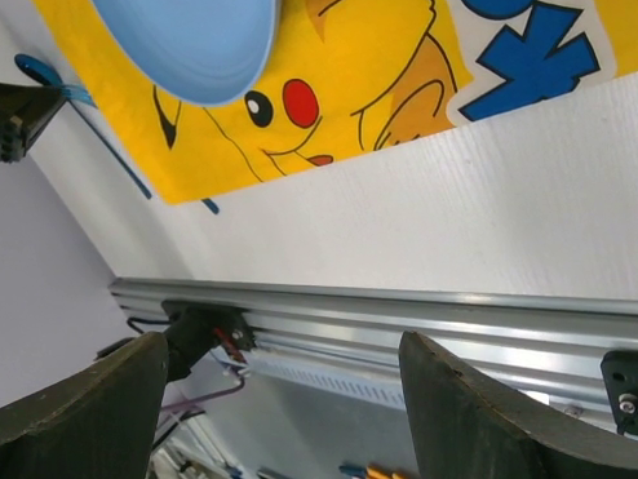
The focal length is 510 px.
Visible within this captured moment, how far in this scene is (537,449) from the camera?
70mm

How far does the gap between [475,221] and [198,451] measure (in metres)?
1.041

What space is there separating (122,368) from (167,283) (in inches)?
26.46

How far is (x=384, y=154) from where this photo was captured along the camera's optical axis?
1.150ft

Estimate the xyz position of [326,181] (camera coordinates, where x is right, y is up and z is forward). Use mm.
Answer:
(5, 45, 401)

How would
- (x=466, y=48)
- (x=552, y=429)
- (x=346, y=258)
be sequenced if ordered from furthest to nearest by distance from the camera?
(x=346, y=258) > (x=466, y=48) > (x=552, y=429)

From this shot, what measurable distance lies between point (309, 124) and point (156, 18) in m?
0.152

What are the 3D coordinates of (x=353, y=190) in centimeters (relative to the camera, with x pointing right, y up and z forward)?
(2.6, 3.7, 38.9)

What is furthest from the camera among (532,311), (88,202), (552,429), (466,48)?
(88,202)

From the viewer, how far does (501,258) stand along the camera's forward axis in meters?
0.344

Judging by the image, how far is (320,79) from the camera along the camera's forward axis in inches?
13.56

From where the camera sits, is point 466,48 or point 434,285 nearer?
point 466,48

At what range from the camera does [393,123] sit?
0.331 meters

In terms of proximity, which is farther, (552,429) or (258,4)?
(258,4)

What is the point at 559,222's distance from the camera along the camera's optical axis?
0.302 metres

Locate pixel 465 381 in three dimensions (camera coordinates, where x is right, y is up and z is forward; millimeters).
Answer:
(30, -29, 103)

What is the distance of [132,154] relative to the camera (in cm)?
55.4

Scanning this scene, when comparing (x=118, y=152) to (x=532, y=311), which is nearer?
(x=532, y=311)

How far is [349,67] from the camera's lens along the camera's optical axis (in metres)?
0.326

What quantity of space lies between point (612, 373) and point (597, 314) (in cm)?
4.3

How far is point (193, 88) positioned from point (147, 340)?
312 mm

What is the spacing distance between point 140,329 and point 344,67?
29.73 inches

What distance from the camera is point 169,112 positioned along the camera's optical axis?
467mm
